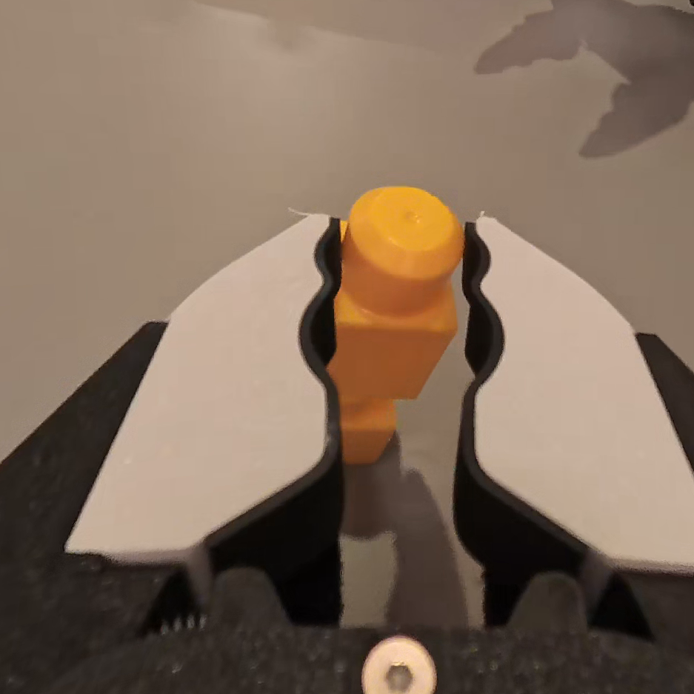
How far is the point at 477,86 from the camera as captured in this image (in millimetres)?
316

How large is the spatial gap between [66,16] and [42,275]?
0.156 m

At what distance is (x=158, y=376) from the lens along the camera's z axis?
88 mm

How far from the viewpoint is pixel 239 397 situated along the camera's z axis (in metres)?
0.084

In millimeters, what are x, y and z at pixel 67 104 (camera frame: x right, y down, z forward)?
(-125, -114, 272)

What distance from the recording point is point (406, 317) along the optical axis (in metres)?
0.139

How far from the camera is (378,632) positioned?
2.21 inches

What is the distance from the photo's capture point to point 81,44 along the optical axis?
29.1 centimetres

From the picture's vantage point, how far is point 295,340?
0.301ft

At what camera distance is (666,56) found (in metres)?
0.355

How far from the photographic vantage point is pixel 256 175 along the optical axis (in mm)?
268

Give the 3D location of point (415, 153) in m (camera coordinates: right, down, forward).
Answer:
(0.036, -0.100, 0.287)

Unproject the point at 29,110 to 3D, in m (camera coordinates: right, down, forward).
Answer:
(-0.139, -0.108, 0.268)
